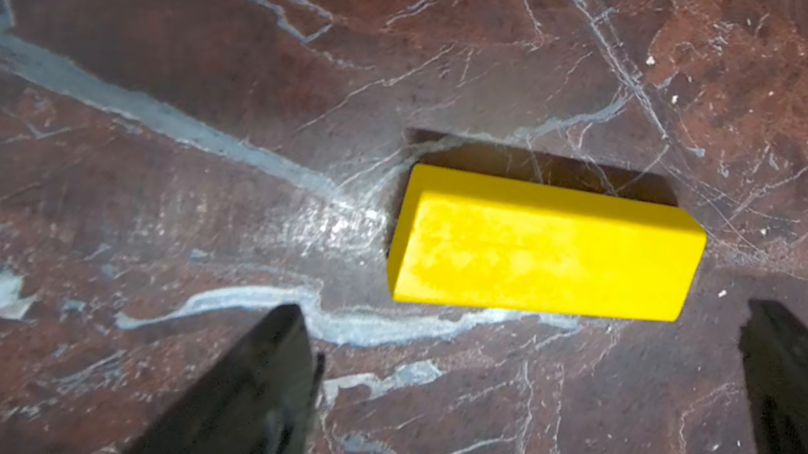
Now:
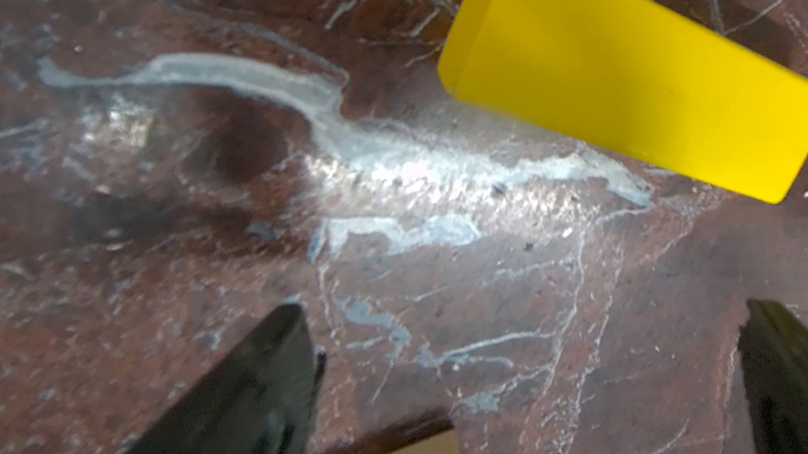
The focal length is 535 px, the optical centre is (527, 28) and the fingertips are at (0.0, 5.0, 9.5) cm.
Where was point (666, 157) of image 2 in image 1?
[572, 305]
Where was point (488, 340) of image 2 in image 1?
[461, 450]
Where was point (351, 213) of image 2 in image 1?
[339, 374]
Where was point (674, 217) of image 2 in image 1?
[602, 332]
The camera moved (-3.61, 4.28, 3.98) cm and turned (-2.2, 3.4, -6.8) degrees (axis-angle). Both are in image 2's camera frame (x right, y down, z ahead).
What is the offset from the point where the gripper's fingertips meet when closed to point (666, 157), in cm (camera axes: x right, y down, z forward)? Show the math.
Match in image 1: (572, 305)
Lens distortion: small
Without the rotation = (572, 305) rotated by (2.2, -3.4, 6.8) degrees = (508, 281)
Parallax in x = 508 - 666 = -158 px
Pixels from centre = 508 - 527 = -19 px
Depth = (focal length * move right - pixels from centre * move ahead) / parallax = (535 * (-3.61) - (-19) * 3.98) / (-158) = (-1931.35 - (-75.62)) / (-158) = -1855.73 / (-158) = 11.7 cm
Right of the camera ≈ 3.0 cm
Down from the camera ≈ 2.6 cm
Offset = (right, down, depth) - fingertips = (3.0, 2.6, 11.7) - (0.0, 5.0, 9.5) = (3.0, -2.4, 2.2) cm
Between the fingers? no
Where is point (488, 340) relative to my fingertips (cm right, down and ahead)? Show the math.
Match in image 1: (461, 450)
Lens distortion: small
Without the rotation = (461, 450) rotated by (2.2, -3.4, 6.8) degrees = (383, 410)
Parallax in x = 383 - 488 = -105 px
Pixels from centre = 383 - 527 = -144 px
Depth = (focal length * move right - pixels from centre * move ahead) / parallax = (535 * (-3.61) - (-144) * 3.98) / (-105) = (-1931.35 - (-573.12)) / (-105) = -1358.23 / (-105) = 12.9 cm
Right of the camera ≈ -1.0 cm
Down from the camera ≈ 7.0 cm
Offset = (right, down, depth) - fingertips = (-1.0, 7.0, 12.9) - (0.0, 5.0, 9.5) = (-1.0, 2.0, 3.4) cm
Between the fingers? no
